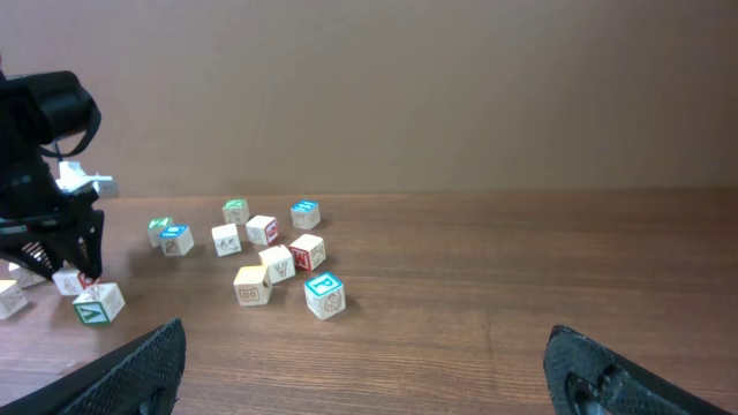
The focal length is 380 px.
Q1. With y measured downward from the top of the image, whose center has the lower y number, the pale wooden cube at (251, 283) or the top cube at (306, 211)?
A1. the top cube

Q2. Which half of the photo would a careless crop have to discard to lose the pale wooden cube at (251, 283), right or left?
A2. left

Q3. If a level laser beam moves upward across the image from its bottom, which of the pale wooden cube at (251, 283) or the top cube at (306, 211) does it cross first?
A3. the pale wooden cube

